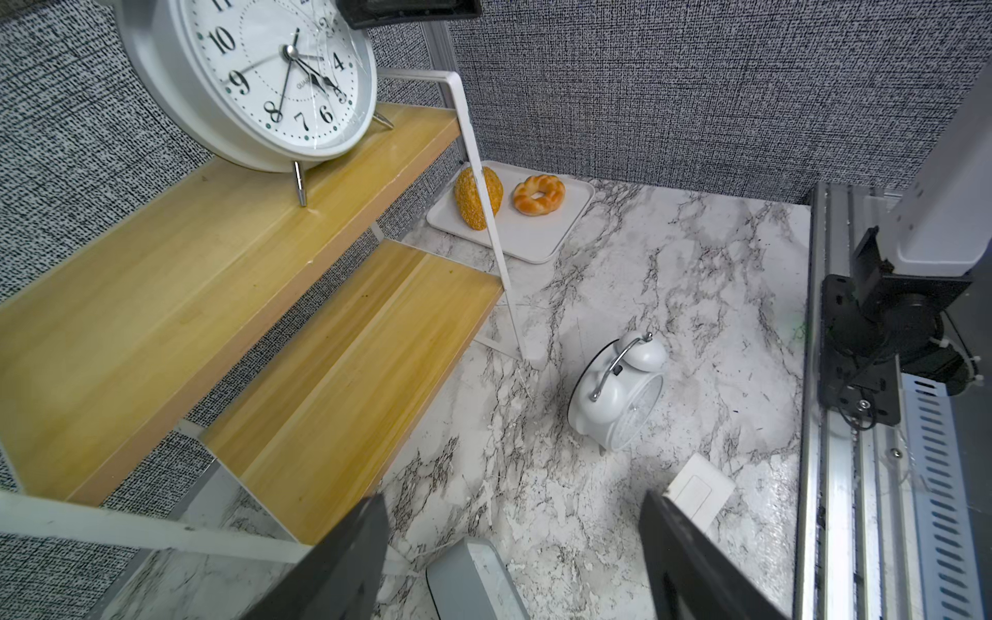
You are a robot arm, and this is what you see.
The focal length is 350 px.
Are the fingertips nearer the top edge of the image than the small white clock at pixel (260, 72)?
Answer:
No.
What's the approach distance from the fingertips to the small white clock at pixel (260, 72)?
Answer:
Around 6.2 in to go.
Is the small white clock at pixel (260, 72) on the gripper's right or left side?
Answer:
That's left.
